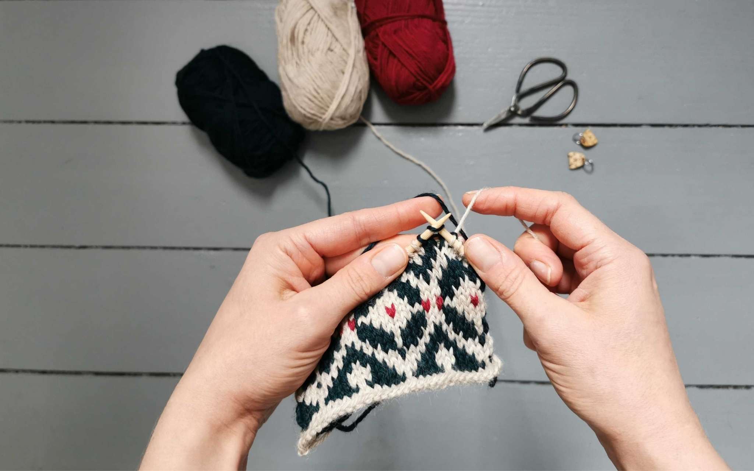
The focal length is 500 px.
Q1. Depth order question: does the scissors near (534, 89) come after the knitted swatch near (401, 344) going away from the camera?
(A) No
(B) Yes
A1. B

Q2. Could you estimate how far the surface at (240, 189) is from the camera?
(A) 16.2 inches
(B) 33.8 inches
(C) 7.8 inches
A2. A

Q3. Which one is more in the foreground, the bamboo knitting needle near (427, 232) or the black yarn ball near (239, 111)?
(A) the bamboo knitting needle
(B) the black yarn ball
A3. A

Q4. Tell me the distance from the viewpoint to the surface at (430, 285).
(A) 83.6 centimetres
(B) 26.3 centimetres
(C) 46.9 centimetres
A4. B

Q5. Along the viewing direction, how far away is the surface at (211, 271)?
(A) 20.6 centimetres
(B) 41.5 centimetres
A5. B

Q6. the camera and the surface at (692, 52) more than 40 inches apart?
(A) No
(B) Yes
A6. A

